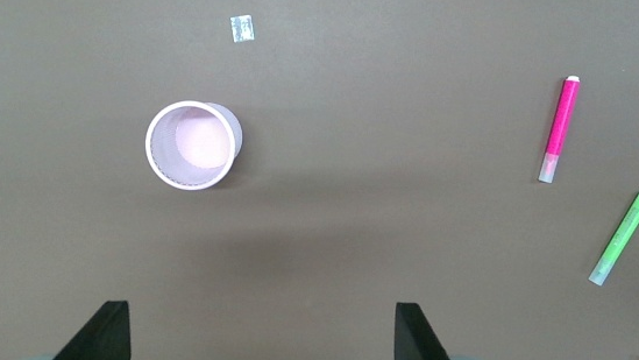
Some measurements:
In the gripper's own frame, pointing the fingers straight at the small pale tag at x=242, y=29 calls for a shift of 5cm left and 16cm up.
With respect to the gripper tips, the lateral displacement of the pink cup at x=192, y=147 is 10cm left.
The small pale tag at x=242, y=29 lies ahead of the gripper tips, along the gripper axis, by 37cm.
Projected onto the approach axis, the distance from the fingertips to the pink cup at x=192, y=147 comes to 36cm.
